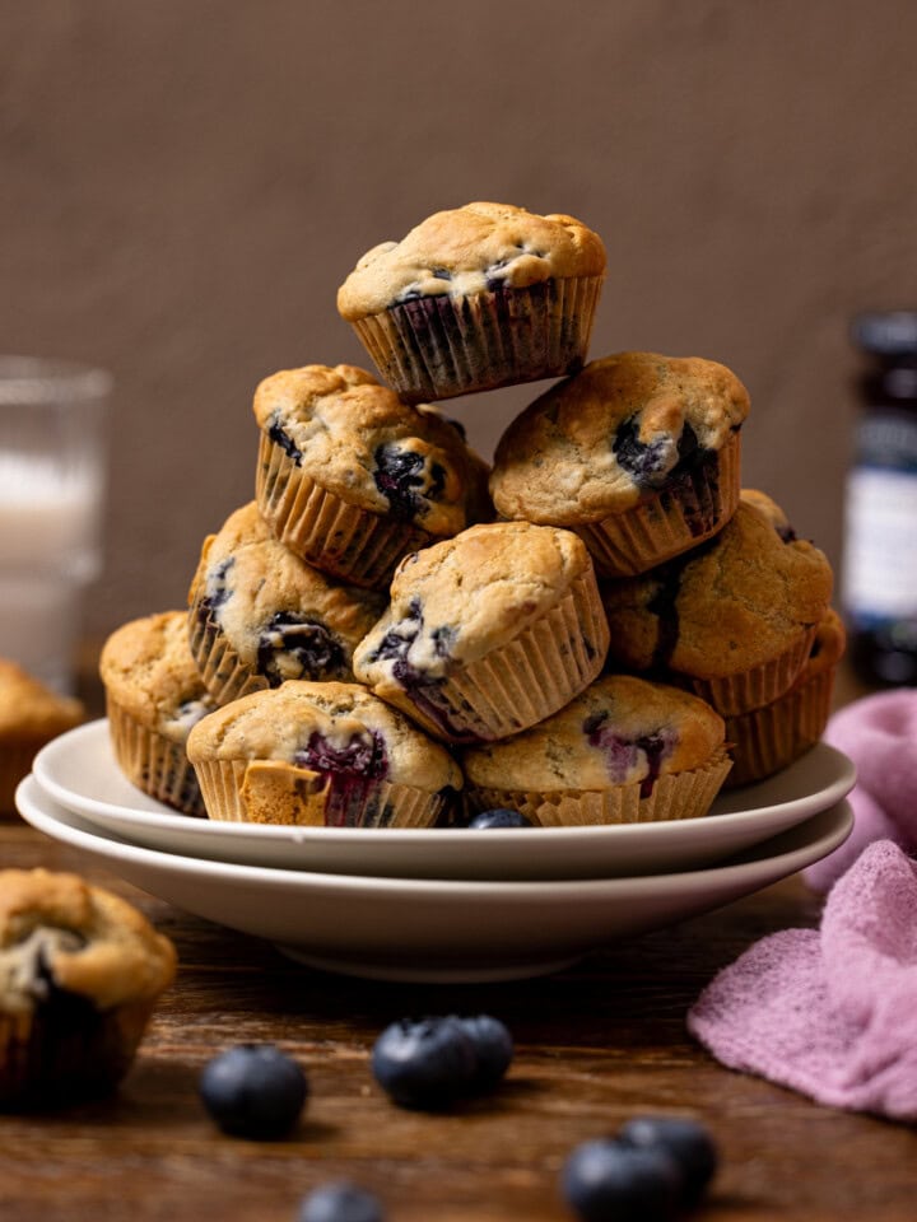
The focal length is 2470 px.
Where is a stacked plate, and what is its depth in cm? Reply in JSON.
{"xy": [437, 867], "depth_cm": 61.3}
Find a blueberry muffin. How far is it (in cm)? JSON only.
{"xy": [321, 761], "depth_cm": 63.3}
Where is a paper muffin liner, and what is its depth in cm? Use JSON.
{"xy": [615, 798], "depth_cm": 64.3}
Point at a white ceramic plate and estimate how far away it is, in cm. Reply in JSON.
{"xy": [437, 910], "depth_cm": 60.5}
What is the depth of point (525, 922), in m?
0.613
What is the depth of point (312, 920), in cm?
61.7
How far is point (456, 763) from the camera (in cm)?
65.6
